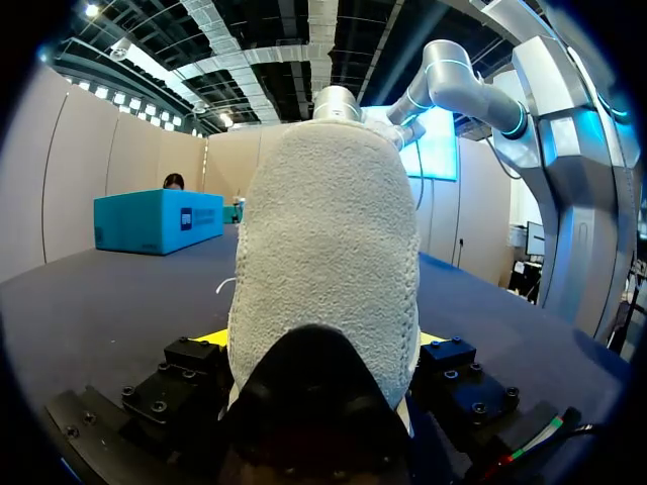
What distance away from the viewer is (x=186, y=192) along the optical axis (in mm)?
441

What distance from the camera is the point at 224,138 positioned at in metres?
2.378

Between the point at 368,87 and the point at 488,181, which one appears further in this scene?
the point at 368,87

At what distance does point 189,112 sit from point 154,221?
6.192 meters

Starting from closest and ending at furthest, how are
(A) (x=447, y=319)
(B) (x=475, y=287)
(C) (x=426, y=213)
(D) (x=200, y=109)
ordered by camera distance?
(A) (x=447, y=319) → (B) (x=475, y=287) → (C) (x=426, y=213) → (D) (x=200, y=109)

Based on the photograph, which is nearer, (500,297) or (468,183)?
(500,297)

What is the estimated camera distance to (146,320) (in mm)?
140

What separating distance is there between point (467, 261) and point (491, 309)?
2.448 metres

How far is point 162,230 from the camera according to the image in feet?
1.171

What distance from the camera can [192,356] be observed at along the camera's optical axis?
0.190 feet

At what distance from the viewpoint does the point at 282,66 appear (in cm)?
340.4

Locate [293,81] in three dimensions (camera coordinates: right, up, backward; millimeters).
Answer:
(-663, 3957, -3932)

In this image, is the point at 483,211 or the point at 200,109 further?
the point at 200,109

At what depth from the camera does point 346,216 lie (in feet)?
0.181

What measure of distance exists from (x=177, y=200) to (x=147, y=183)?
2101 mm

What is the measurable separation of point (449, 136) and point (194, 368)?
6.218ft

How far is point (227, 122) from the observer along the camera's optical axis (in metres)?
4.996

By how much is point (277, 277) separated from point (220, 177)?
288.3cm

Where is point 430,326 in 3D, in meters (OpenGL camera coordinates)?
(0.105, -0.077, -0.177)

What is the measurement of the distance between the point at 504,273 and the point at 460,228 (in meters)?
0.994

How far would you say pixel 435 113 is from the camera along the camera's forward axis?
1322 millimetres

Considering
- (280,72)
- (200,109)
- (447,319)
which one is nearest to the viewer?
(447,319)

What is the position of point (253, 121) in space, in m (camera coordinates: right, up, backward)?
(-2.012, 3.706, -5.290)
